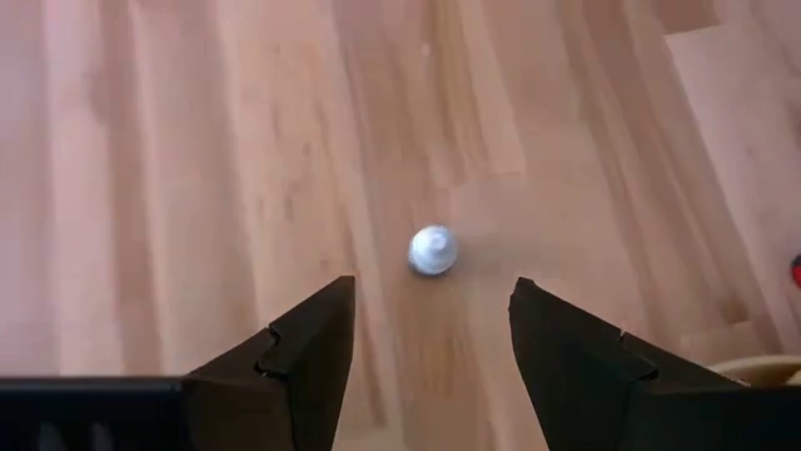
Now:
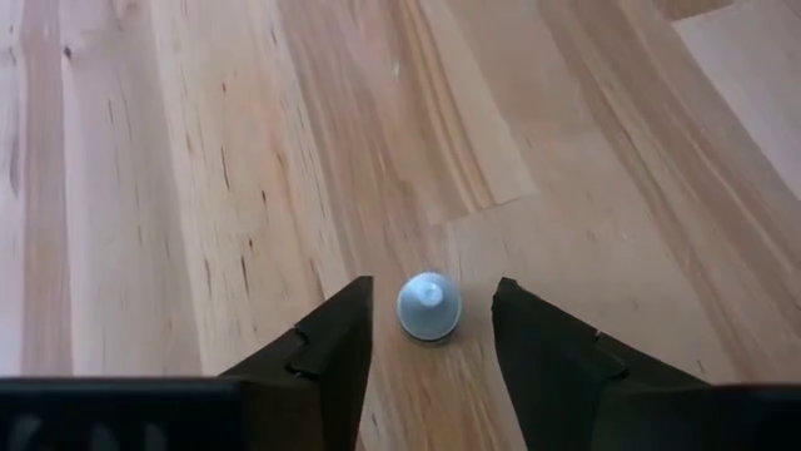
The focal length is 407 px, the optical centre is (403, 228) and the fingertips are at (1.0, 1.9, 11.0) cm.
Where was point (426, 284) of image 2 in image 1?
[432, 234]
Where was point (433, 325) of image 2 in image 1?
[435, 263]
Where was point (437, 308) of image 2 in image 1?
[439, 252]
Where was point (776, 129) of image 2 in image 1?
[726, 141]
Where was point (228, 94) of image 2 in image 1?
[280, 56]
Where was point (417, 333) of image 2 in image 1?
[421, 269]
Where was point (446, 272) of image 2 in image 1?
[448, 226]
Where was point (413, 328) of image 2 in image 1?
[419, 265]
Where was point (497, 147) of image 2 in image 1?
[500, 128]
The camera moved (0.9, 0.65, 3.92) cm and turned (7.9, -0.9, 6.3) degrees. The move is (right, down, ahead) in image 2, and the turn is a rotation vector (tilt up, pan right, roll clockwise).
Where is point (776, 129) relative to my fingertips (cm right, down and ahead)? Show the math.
In image 1: (726, 141)
Lens distortion: small
Without the rotation = (726, 141) rotated by (-7.9, 0.9, -6.3) degrees = (720, 163)
Disparity in x = 720 - 776 = -56 px
Pixels from centre = 720 - 403 = 317 px
Depth = (focal length × move right - pixels from centre × move ahead) / disparity = (407 × 0.9 - 317 × 3.92) / (-56) = (366.3 - 1242.64) / (-56) = -876.34 / (-56) = 15.6 cm
Right of the camera ≈ 14.5 cm
Down from the camera ≈ -3.9 cm
From the fingertips = (right, down, depth) - fingertips = (14.5, -3.9, 15.6) - (1.0, 1.9, 11.0) = (13.5, -5.8, 4.6) cm
Between the fingers? no
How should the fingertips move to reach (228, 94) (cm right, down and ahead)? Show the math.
In image 1: (280, 56)
Lens distortion: small
Without the rotation = (280, 56) rotated by (-7.9, 0.9, -6.3) degrees = (278, 133)
Disparity in x = 278 - 228 = 50 px
Pixels from centre = 278 - 403 = -125 px
Depth = (focal length × move right - pixels from centre × move ahead) / disparity = (407 × 0.9 - (-125) × 3.92) / 50 = (366.3 - (-490)) / 50 = 856.3 / 50 = 17.1 cm
Right of the camera = (x - centre x) × depth / focal length = (228 - 403) × 17.1 / 407 = -7.4 cm
Down from the camera = (y - centre y) × depth / focal length = (94 - 228) × 17.1 / 407 = -5.6 cm
From the fingertips = (right, down, depth) - fingertips = (-7.4, -5.6, 17.1) - (1.0, 1.9, 11.0) = (-8.4, -7.5, 6.1) cm
Between the fingers? no
